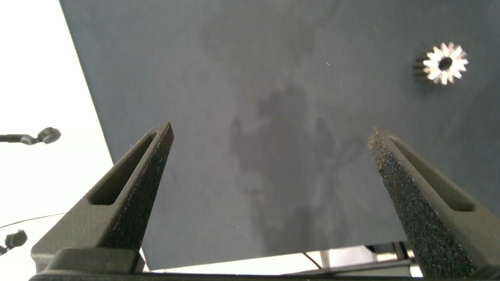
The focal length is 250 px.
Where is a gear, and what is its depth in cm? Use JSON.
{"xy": [445, 63], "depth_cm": 27.7}
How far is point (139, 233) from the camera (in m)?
0.09
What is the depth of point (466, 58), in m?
0.29
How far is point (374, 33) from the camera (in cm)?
29.6
